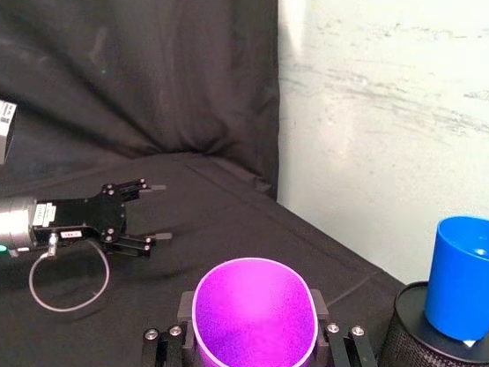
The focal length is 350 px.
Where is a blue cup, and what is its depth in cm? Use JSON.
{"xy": [469, 280], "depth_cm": 24.0}
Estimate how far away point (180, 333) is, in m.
0.141
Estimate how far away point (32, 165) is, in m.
0.741
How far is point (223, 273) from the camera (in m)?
0.162
